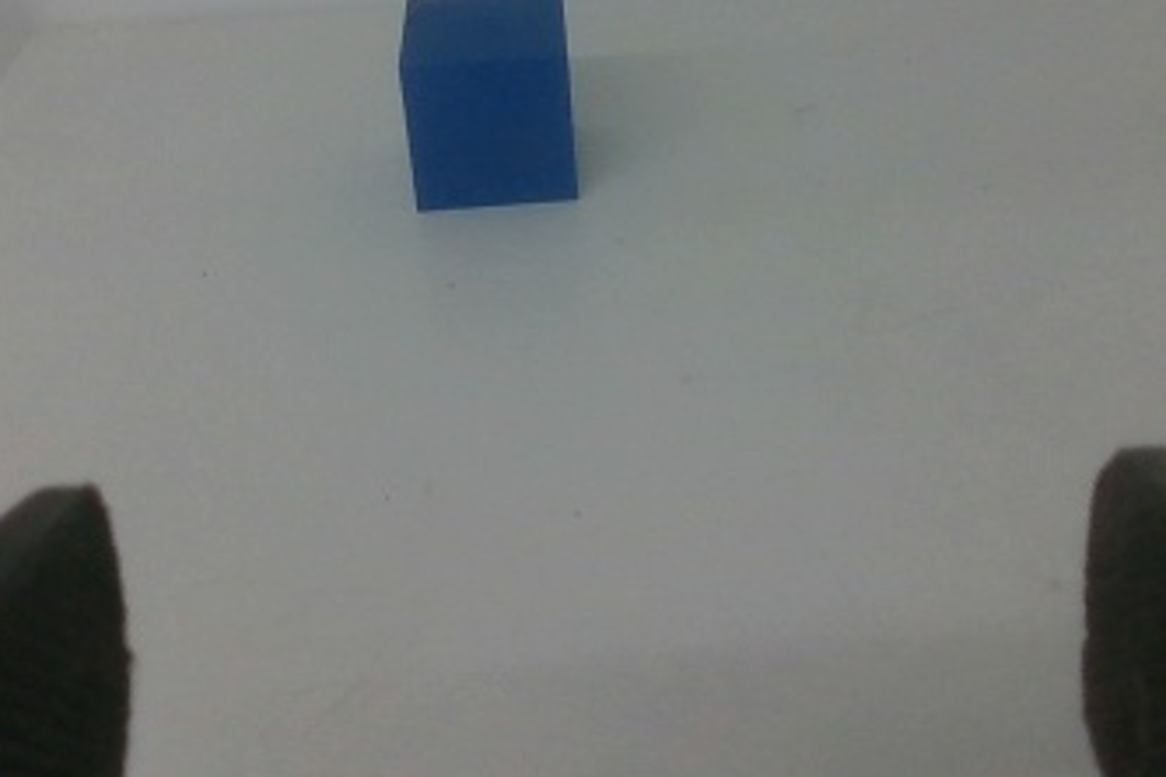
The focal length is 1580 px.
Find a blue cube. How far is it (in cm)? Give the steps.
Pixel: (491, 99)
Edge pixels: (406, 106), (573, 93)
Size in pixels = √((573 - 406)² + (106 - 93)²) = 168 px
Real size ≈ 5.0 cm
Depth = focal length · real size / size in pixels = 1580 · 5.0 / 168 = 47.0 cm
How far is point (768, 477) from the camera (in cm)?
37.6
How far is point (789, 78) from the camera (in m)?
0.560
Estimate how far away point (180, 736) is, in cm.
31.9
